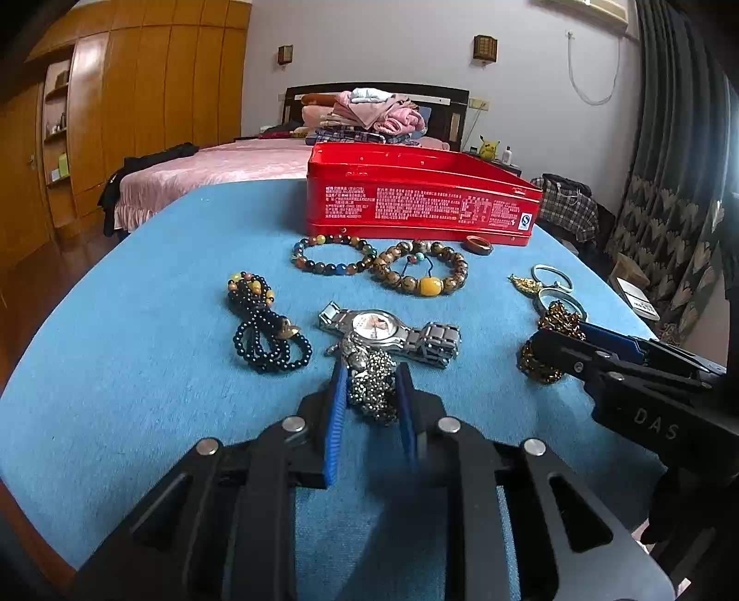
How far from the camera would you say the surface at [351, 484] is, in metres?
0.087 metres
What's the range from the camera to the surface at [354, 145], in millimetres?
391 millimetres
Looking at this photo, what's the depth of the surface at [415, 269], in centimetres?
21.5 centimetres
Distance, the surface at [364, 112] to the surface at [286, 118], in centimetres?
201.3 centimetres
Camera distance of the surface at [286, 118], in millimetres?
2590 millimetres
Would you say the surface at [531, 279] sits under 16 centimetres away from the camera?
no
